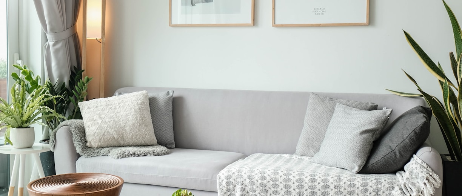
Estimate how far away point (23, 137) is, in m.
2.60
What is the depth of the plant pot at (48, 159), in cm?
300.8
